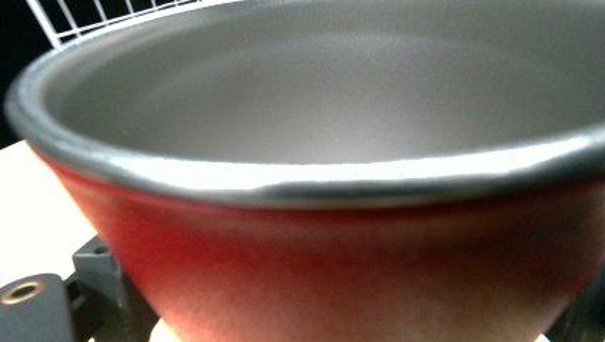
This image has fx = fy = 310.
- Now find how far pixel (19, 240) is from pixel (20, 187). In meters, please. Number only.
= 0.086
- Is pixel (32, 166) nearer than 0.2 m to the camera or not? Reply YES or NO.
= NO
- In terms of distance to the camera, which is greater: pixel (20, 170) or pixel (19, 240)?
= pixel (20, 170)
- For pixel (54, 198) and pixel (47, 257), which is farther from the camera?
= pixel (54, 198)
